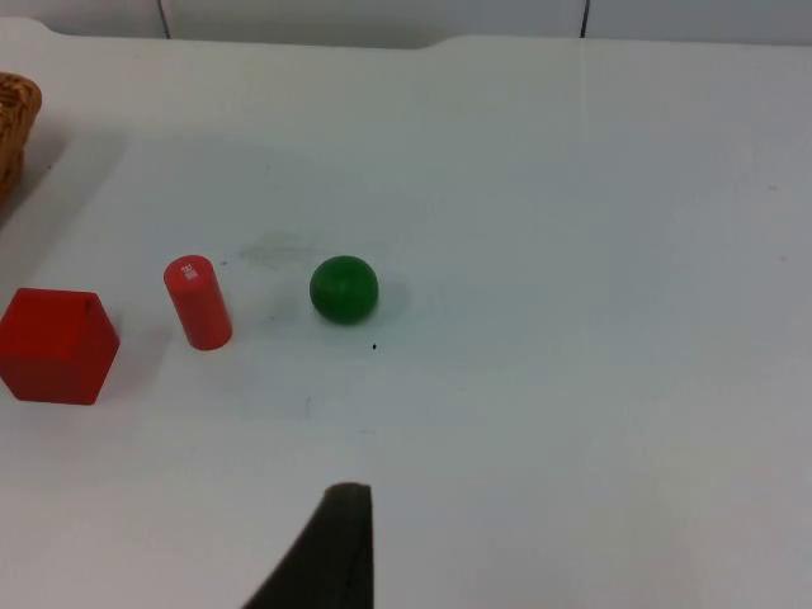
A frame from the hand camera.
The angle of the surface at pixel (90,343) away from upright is 0°.
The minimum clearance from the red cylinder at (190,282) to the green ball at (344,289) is 5 cm.
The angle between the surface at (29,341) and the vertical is 84°.
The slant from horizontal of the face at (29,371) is 88°.
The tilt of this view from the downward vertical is 41°.
